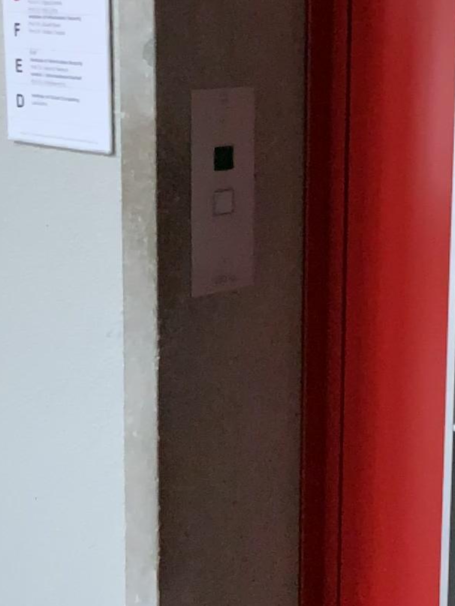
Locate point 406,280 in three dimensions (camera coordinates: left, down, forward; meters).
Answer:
(-0.23, -0.03, 1.53)

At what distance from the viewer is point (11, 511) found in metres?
1.83

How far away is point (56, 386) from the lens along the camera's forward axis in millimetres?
1700

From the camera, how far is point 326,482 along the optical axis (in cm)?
172

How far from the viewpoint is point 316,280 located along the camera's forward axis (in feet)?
5.37

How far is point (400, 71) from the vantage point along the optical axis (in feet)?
4.84

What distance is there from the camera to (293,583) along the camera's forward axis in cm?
174

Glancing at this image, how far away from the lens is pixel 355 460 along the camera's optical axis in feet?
5.50

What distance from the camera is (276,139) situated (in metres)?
1.55

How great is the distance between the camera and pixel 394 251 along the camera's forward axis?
153cm
